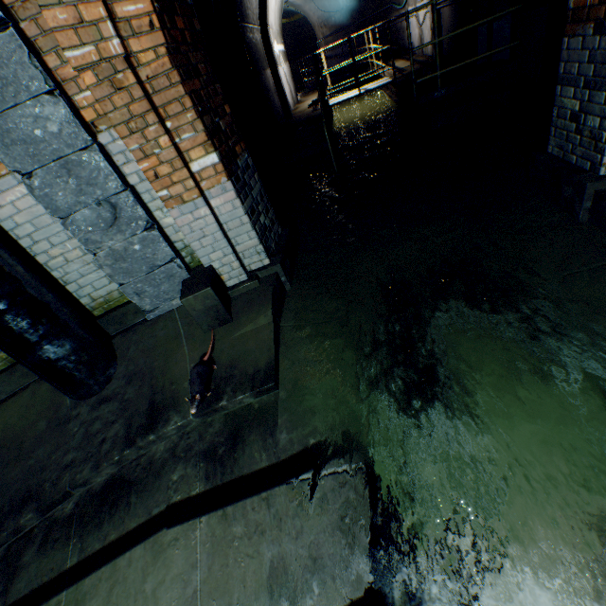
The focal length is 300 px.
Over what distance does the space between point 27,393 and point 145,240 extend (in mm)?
2054

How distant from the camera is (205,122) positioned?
9.14ft

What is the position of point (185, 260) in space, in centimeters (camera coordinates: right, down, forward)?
(-130, -47, 335)

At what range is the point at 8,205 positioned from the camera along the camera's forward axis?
8.64ft

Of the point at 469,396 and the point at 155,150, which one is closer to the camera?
the point at 469,396

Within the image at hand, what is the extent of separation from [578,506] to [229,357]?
104 inches

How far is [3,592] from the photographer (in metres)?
2.12

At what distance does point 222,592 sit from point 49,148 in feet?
10.8

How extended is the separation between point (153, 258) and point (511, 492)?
11.2ft

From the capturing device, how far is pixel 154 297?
10.7ft

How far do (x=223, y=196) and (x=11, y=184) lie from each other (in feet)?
5.73

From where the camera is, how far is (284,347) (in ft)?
9.91

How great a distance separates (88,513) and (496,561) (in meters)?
2.83

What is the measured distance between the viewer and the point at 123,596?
72.8 inches

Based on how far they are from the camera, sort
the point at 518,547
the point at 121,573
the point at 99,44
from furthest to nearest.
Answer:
the point at 99,44
the point at 121,573
the point at 518,547

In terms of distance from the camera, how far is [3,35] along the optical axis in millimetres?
2018

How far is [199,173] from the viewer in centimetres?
294

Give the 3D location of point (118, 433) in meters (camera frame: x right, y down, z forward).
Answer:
(-1.65, 1.17, 2.72)

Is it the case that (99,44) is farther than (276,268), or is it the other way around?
(276,268)

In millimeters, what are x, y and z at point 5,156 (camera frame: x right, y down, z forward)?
(-2294, -1127, 2334)

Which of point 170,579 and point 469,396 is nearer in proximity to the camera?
point 170,579

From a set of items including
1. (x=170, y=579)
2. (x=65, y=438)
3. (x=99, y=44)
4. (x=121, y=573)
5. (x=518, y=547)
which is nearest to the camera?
(x=518, y=547)

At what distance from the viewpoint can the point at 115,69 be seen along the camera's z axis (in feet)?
7.50
